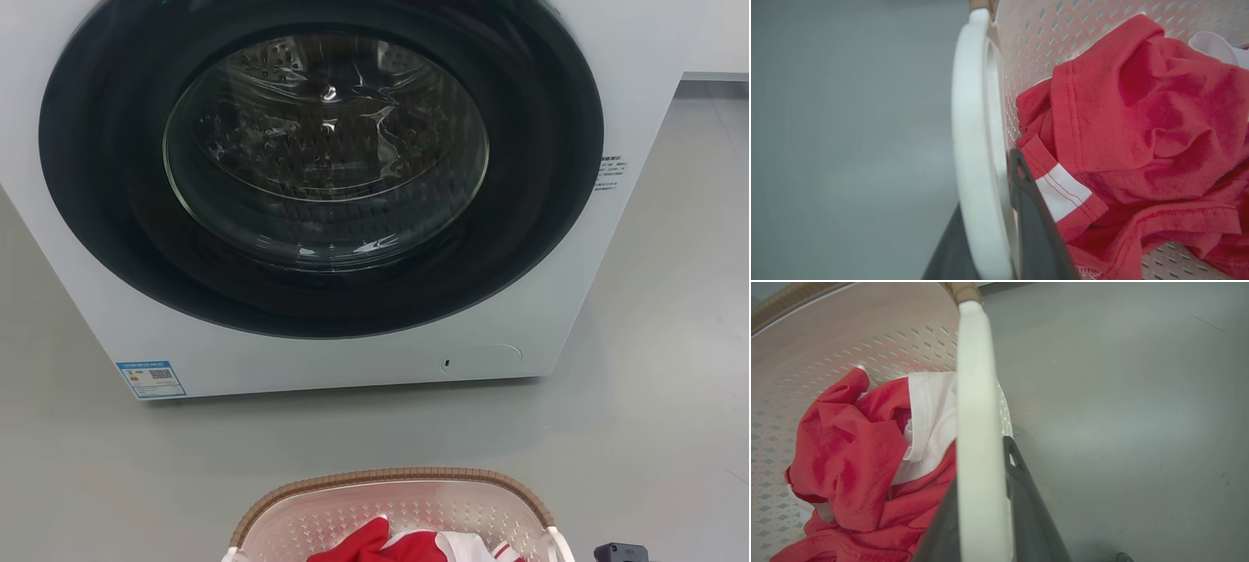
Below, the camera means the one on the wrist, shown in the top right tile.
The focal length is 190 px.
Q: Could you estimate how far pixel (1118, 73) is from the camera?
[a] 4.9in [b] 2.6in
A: [a] 4.9in
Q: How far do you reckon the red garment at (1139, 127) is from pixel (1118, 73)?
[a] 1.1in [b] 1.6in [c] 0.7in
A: [b] 1.6in
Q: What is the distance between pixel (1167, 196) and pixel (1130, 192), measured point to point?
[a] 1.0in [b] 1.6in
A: [a] 1.0in
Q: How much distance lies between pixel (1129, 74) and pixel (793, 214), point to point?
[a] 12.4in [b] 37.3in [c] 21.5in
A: [c] 21.5in
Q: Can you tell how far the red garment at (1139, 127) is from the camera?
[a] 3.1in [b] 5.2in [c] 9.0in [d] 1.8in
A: [b] 5.2in
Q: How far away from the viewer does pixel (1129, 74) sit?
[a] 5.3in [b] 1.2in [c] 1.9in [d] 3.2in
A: [a] 5.3in
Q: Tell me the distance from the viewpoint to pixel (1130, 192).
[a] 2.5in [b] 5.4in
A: [b] 5.4in
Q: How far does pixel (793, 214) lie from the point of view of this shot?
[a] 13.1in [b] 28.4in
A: [a] 13.1in
